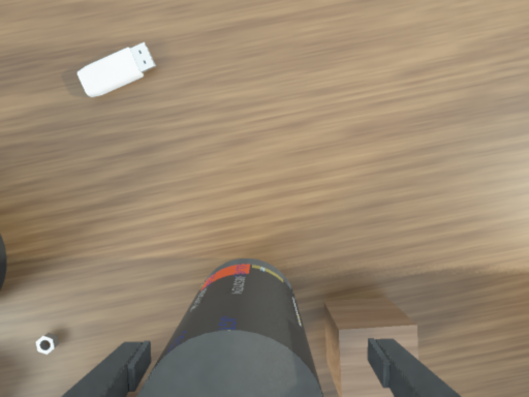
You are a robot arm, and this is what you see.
Suppose you drive the end effector forward by 10cm. Would you still come up short of the cube? No
Suppose you drive the end effector forward by 4cm. Would you still come up short of the spot at (103, 346)? Yes
Suppose you drive the end effector forward by 18cm. Would you still come up short of the plug? No
Suppose you drive the end effector forward by 4cm. Would you still come up short of the nut? Yes
Suppose you drive the end effector forward by 4.1cm. Would you still come up short of the spot at (50, 192)? Yes
Suppose you drive the end effector forward by 20cm. Would you still come up short of the spot at (152, 42)? No
